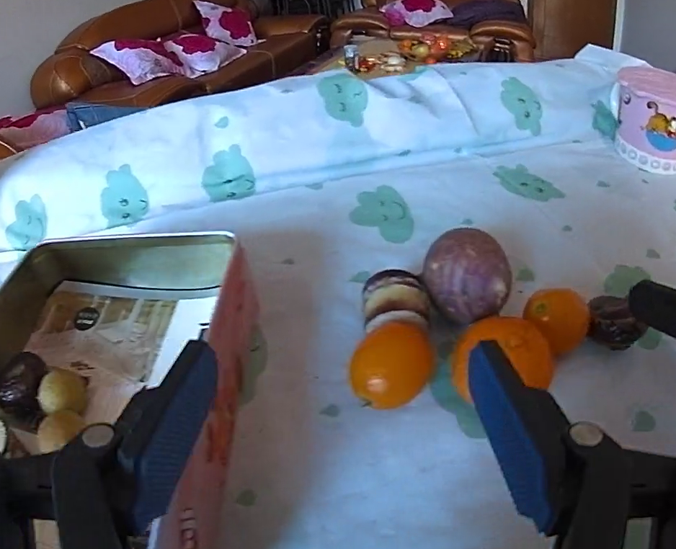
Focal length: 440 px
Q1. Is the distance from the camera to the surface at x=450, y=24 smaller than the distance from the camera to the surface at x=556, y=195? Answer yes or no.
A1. No

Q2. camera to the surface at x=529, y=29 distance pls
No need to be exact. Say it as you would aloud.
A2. Two thousand seven hundred ten millimetres

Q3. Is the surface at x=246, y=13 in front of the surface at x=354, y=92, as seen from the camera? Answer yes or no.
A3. No

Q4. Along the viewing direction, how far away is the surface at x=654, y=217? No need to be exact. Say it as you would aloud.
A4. Two hundred eighty-five millimetres

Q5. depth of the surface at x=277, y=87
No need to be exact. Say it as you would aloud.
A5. Three hundred sixty-eight millimetres

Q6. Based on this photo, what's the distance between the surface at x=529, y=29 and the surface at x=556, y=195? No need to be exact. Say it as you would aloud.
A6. Three thousand two hundred twenty-six millimetres

